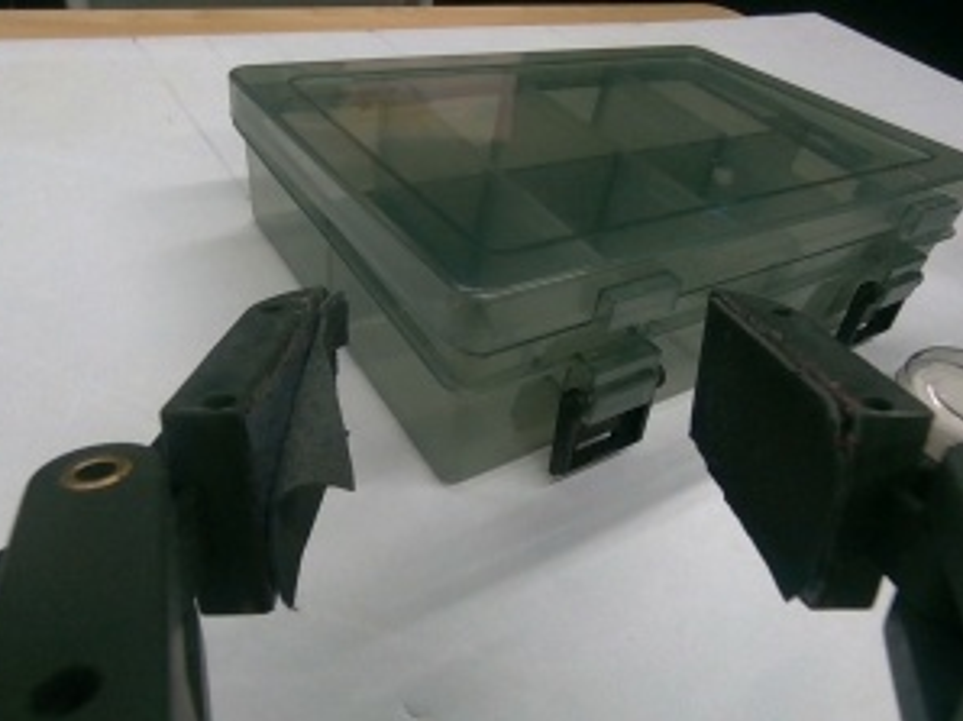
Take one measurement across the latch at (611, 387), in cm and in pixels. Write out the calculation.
Real span ≈ 3.3 cm
Opposite edges: (583, 464), (630, 337)
Apparent span = √((630 - 583)² + (464 - 337)²) = 135 px
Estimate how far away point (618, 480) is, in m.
0.173
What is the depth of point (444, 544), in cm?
15.2
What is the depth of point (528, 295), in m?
0.131
